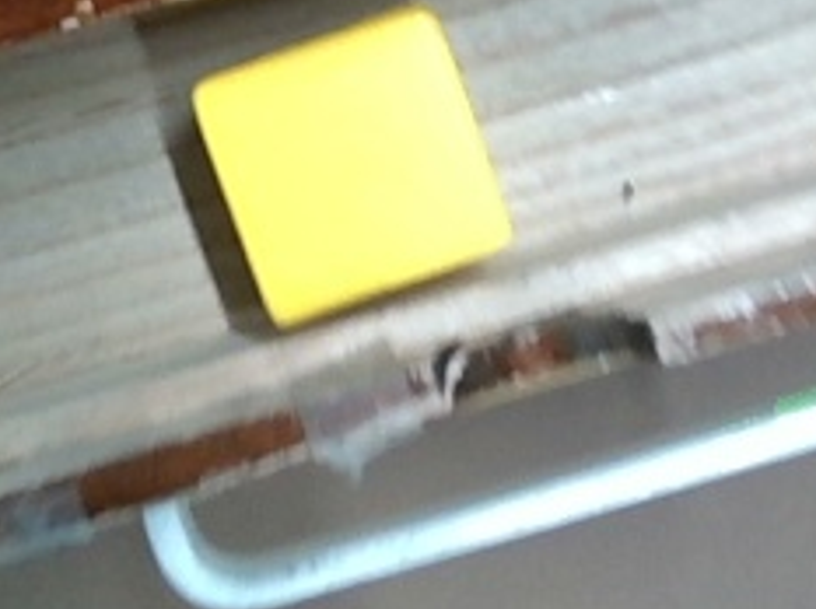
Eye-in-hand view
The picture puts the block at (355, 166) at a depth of 25.8 cm.
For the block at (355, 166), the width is 5.0 cm.
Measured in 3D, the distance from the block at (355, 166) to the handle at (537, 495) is 8.0 cm.
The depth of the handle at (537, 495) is 28.3 cm.
